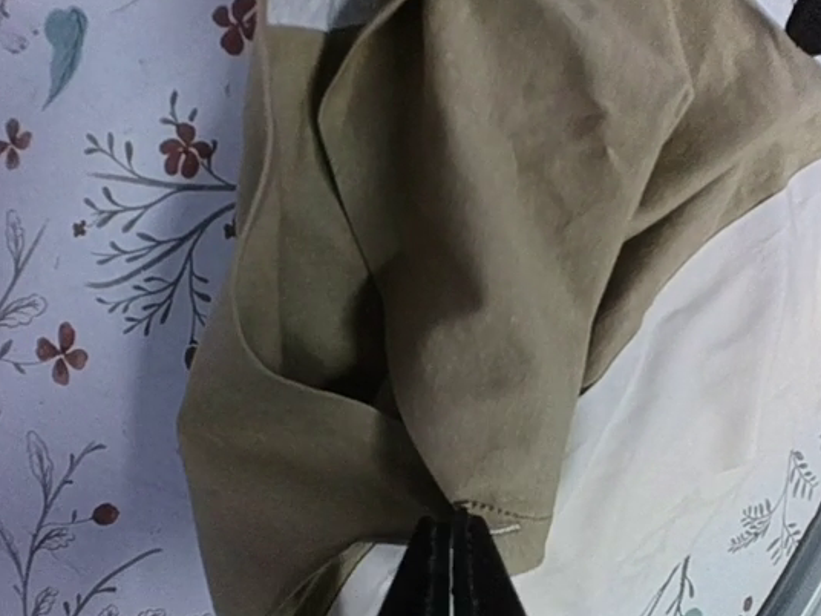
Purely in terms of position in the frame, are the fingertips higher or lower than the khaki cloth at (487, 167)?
lower
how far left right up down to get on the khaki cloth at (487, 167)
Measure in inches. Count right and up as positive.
(0.3, 2.4)
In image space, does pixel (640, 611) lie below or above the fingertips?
below
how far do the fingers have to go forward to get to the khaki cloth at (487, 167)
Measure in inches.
1.7
